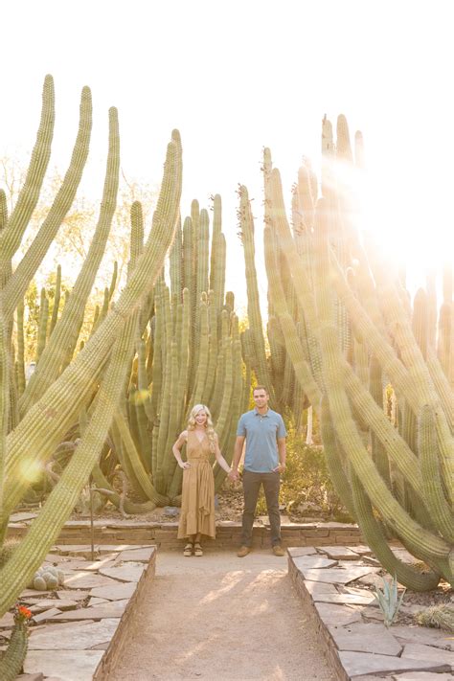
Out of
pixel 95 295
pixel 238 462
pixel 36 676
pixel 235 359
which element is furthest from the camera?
pixel 95 295

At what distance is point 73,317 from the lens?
4.81 meters

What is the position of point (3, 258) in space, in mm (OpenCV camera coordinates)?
(-1303, -480, 4656)

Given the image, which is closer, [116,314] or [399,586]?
[116,314]

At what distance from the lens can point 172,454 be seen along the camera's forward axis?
32.7 feet

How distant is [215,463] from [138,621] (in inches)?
158

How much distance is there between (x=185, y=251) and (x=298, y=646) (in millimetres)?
7016

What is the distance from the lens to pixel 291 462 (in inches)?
418

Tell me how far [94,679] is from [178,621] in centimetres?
208

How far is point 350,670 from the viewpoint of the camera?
13.4ft

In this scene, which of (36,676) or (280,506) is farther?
(280,506)

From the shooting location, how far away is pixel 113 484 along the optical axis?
37.2 ft

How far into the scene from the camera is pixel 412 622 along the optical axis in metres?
5.02

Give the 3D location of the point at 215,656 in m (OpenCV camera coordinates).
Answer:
(-0.07, 2.05, 5.18)

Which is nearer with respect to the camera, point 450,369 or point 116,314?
point 116,314

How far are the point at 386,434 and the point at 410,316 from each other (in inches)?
42.6

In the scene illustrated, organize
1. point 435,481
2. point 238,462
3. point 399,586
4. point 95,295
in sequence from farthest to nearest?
point 95,295
point 238,462
point 399,586
point 435,481

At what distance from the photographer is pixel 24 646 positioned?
12.8ft

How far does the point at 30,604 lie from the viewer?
550 cm

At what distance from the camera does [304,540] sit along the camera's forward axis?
350 inches

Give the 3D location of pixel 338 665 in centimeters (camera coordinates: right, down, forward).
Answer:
(62, 180, 443)

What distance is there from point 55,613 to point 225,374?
4.89 metres

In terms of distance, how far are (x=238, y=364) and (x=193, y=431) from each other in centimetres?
166
